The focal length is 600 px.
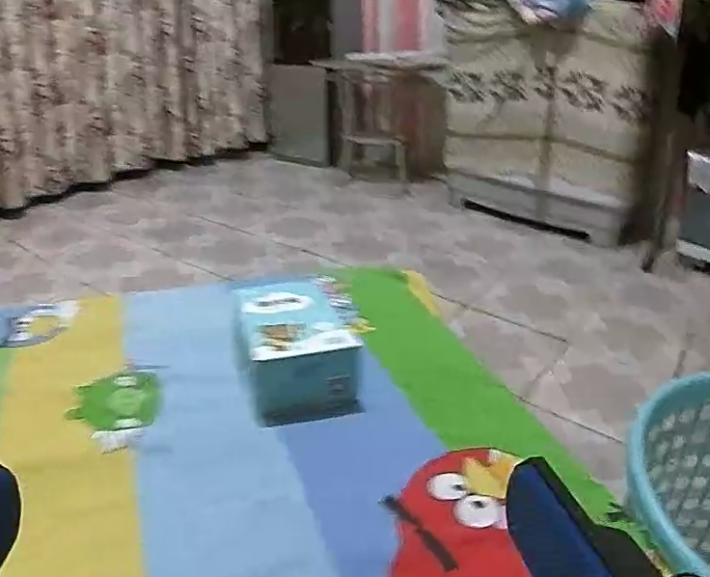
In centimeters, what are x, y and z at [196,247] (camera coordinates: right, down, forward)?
(-52.9, -14.0, 194.9)

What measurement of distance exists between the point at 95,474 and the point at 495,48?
6.929ft

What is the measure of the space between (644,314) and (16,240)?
2.201 meters

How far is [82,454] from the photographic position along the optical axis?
0.342 m

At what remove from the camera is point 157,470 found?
13.32 inches

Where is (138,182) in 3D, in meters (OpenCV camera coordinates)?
(-1.021, -0.512, 2.683)

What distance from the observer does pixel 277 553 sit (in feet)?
0.948

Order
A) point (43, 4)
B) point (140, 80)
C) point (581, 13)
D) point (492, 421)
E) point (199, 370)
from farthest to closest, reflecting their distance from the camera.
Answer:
point (140, 80) > point (43, 4) > point (581, 13) > point (199, 370) > point (492, 421)

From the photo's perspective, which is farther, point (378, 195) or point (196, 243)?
point (378, 195)

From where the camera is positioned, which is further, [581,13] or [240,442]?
[581,13]

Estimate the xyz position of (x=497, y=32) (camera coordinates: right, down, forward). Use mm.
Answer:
(551, -934, 2021)

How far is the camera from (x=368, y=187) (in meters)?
2.636

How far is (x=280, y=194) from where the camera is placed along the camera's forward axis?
2.529 m

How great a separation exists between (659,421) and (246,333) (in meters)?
0.312

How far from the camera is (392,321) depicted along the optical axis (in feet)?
1.712

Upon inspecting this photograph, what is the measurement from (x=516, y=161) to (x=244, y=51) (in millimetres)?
1586

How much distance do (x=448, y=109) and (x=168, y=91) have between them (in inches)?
53.32

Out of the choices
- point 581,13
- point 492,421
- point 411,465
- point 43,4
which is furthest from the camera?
point 43,4

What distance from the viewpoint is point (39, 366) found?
424 mm

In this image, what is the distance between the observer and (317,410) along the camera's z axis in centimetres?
40.4

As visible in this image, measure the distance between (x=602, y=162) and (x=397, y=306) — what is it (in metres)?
1.729

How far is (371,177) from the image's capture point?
9.106 feet
